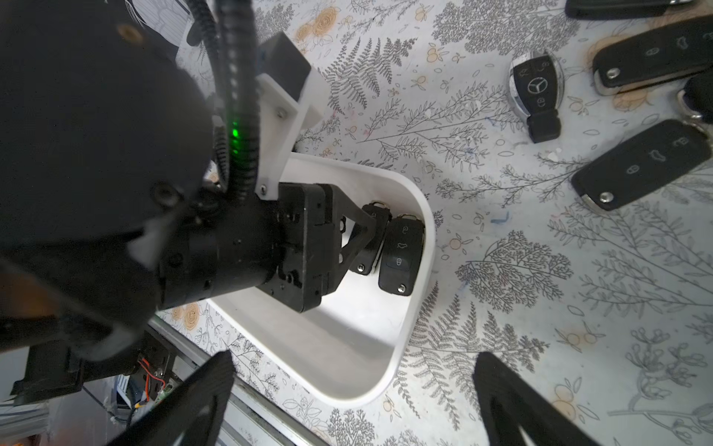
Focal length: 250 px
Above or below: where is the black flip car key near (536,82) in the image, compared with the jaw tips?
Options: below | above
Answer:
above
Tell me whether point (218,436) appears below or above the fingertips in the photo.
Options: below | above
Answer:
below
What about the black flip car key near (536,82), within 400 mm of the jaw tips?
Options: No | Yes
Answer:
Yes
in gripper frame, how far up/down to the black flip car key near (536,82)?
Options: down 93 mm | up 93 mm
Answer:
up 93 mm
